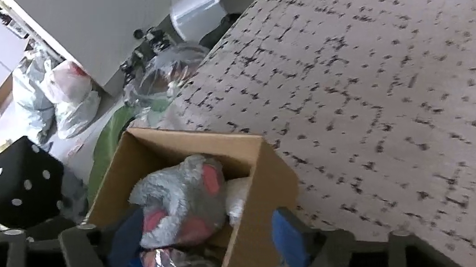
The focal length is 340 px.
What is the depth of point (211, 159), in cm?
30.1
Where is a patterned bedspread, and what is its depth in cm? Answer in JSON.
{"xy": [396, 66], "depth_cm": 31.2}
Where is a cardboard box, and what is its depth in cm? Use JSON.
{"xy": [251, 260], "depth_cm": 22.7}
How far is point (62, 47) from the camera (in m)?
1.186
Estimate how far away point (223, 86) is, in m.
0.419
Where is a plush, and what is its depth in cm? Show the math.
Position in the image: (181, 199)
Endpoints: (171, 167), (191, 245)
Apparent size = √((191 - 171)² + (245 - 167)²) = 81 px
True size ≈ 7.2 cm
Depth = focal length · true size / apparent size = 340 · 7.2 / 81 = 30.2 cm
